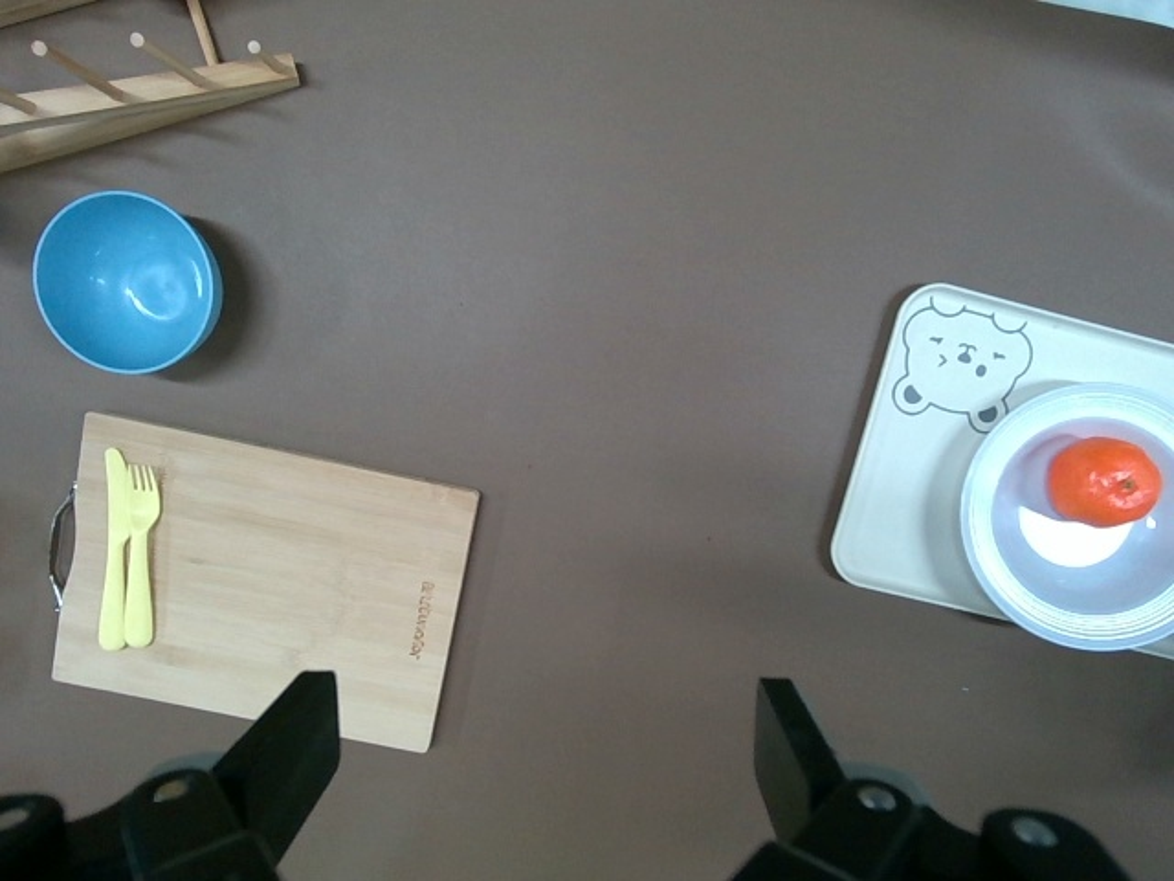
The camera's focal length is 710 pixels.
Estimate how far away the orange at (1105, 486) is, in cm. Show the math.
Physical size ≈ 7.3 cm
Endpoints: (1105, 437), (1105, 525)
Size in pixels = 525 - 437 = 88 px
Depth = focal length · physical size / size in pixels = 710 · 7.3 / 88 = 58.9 cm
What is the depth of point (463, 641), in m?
0.625
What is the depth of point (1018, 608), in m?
0.616
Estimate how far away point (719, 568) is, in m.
0.623
